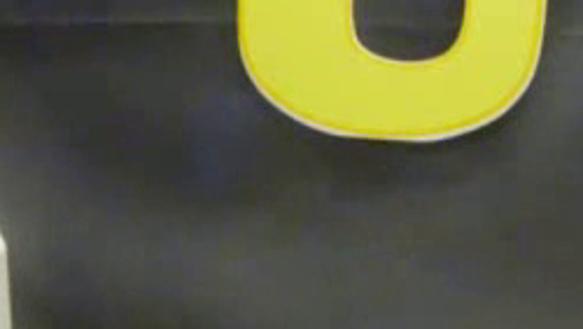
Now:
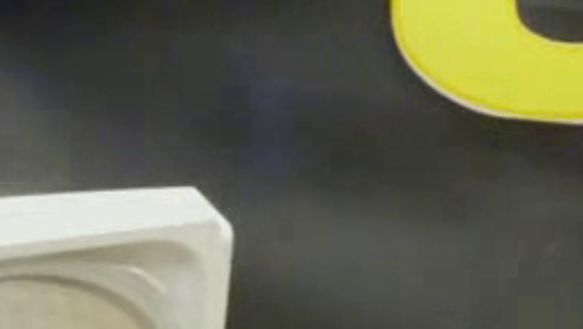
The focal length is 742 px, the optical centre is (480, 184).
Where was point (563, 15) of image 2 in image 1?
[401, 33]
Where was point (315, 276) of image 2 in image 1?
[181, 290]
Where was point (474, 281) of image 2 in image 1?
[326, 297]
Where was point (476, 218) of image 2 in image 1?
[325, 235]
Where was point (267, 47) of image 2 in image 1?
[131, 73]
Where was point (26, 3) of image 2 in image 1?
out of view
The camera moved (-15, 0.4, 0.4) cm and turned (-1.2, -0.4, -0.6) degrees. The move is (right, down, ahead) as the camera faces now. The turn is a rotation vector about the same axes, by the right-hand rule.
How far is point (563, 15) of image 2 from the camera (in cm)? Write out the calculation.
In image 1: (401, 33)
Lens distortion: too large to triangulate
Estimated depth ≈ 70.2 cm
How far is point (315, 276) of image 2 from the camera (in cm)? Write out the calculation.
In image 1: (181, 290)
Lens distortion: too large to triangulate
Estimated depth ≈ 76.5 cm
